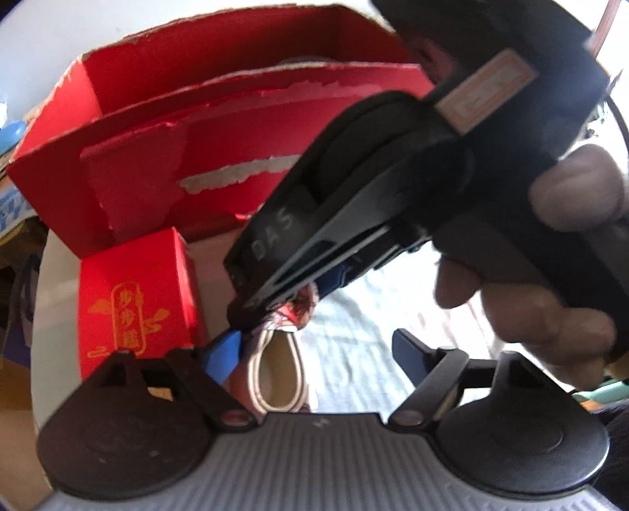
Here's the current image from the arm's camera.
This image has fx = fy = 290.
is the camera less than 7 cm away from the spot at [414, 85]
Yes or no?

no

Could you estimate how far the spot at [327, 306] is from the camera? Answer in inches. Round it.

Close to 8 in.

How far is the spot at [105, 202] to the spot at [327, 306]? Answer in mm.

About 168 mm.

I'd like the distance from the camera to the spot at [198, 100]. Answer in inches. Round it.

Somewhere near 5 in.

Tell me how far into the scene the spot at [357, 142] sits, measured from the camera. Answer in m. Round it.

0.06 m from the camera.

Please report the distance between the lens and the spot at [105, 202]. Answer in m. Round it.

I'd say 0.15 m.

